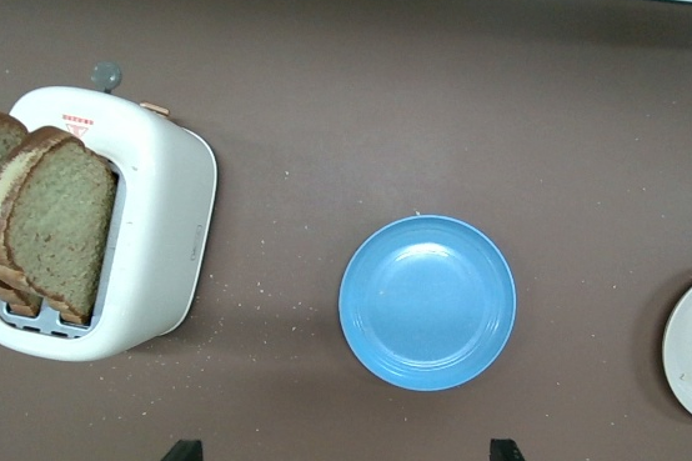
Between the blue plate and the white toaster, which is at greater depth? The blue plate
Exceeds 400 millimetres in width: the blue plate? No
